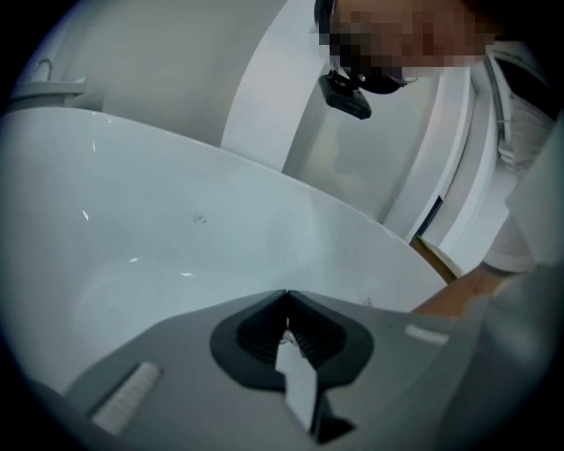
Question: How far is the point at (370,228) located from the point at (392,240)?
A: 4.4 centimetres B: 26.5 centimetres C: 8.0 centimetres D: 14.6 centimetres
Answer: C: 8.0 centimetres

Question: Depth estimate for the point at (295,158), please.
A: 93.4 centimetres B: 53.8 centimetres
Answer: B: 53.8 centimetres

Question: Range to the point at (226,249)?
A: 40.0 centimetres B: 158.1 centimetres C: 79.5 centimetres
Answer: A: 40.0 centimetres

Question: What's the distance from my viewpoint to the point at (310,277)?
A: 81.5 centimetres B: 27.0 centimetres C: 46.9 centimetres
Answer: C: 46.9 centimetres

